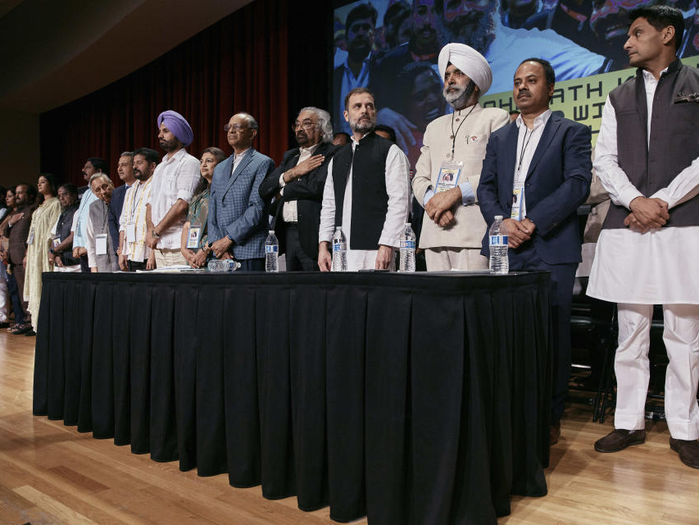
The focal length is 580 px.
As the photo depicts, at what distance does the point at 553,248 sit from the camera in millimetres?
2223

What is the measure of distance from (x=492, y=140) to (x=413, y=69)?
2664 mm

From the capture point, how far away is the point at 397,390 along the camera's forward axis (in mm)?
1426

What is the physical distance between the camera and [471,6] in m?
4.50

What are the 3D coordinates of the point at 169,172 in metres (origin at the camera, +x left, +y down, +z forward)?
(1.18, -0.59, 3.77)

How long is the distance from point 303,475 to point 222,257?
186cm

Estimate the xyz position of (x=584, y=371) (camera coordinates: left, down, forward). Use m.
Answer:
(-1.35, 0.62, 3.31)

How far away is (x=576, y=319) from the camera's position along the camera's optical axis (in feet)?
9.42

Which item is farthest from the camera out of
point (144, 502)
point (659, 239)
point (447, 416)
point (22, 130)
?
point (22, 130)

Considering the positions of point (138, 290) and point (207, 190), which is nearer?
point (138, 290)

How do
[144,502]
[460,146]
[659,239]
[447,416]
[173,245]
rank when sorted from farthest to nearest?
1. [173,245]
2. [460,146]
3. [659,239]
4. [144,502]
5. [447,416]

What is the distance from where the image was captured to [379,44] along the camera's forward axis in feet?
16.7

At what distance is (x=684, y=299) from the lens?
6.67 feet

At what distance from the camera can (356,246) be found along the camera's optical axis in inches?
110

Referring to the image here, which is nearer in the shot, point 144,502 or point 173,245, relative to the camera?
point 144,502

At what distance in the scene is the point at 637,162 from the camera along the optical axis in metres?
2.15

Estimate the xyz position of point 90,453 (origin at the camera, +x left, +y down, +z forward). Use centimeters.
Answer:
(97, 72, 217)

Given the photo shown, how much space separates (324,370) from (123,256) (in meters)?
3.06

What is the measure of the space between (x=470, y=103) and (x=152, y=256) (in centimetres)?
235

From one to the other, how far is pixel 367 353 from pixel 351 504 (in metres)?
0.40

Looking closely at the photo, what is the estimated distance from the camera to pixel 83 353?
8.14ft

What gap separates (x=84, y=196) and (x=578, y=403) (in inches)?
177

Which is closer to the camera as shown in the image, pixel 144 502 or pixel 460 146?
pixel 144 502
